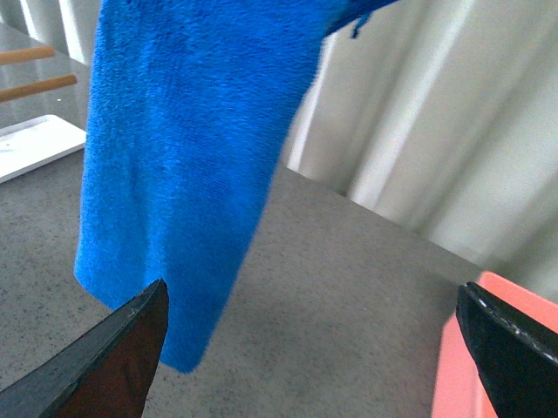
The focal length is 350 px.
Q: The towel near (191,147) is how far from the camera?
[A] 310 millimeters
[B] 653 millimeters
[C] 147 millimeters
A: [C] 147 millimeters
Q: The towel near (191,147), relative to the gripper: left side or right side?
[A] right
[B] left
A: [B] left
Q: Figure out if the end effector must move up or down in its own image frame to point at the towel near (191,147).
[A] up
[B] down
A: [A] up
